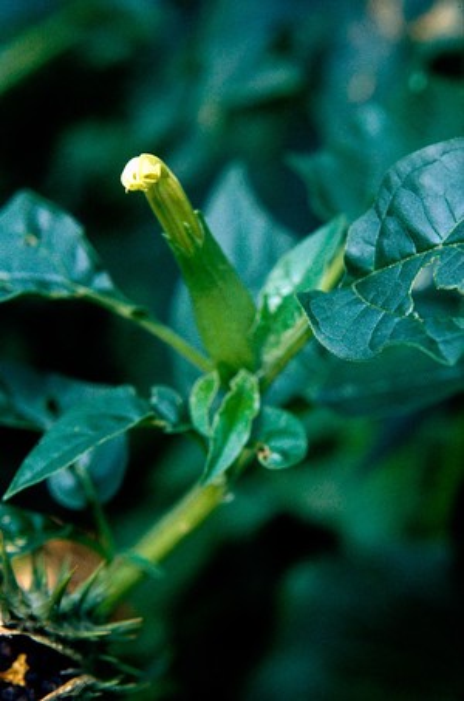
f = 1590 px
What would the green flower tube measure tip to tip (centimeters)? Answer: 5.2cm
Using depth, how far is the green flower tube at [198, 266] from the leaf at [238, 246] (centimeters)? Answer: 6.5cm
